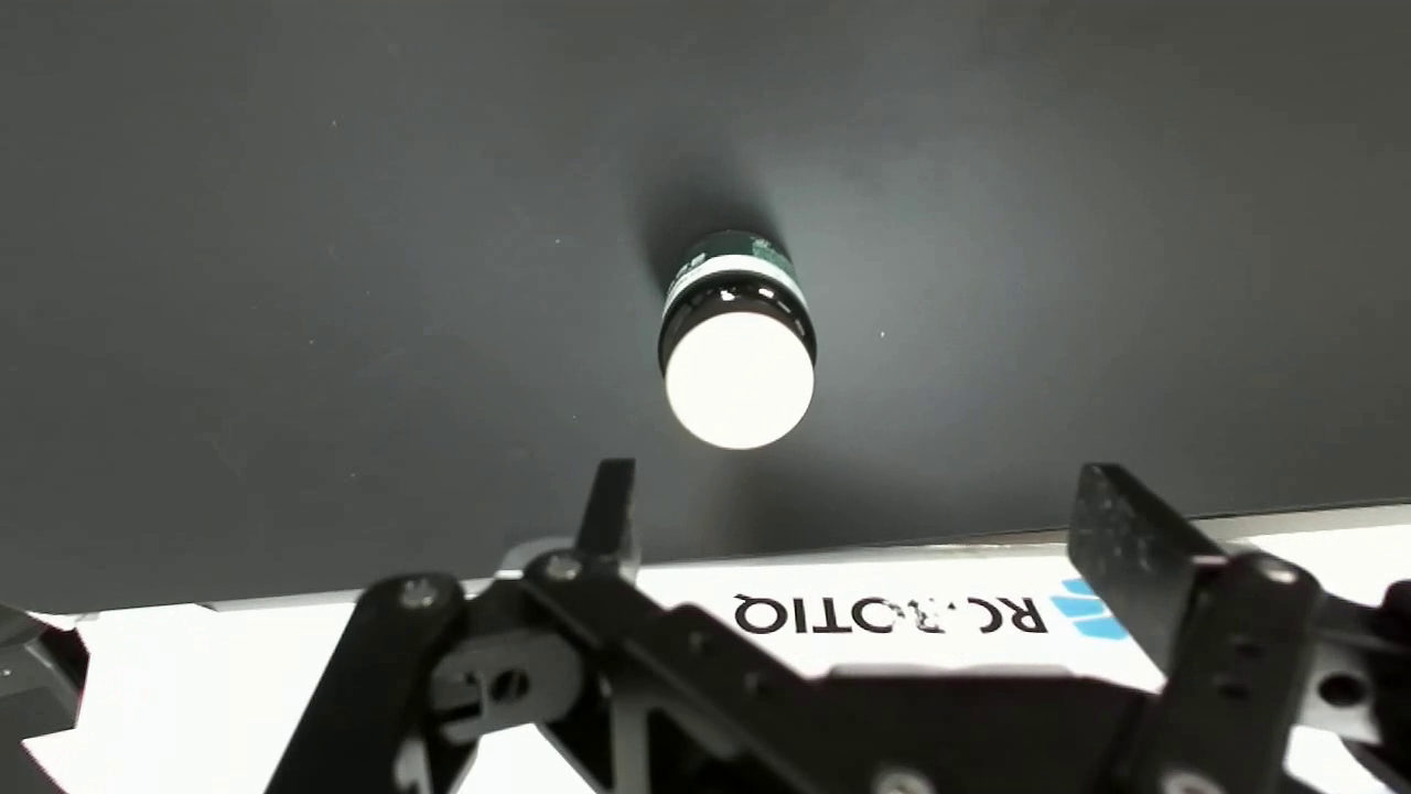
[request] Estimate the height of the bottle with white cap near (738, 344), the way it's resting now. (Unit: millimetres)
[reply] around 119 mm
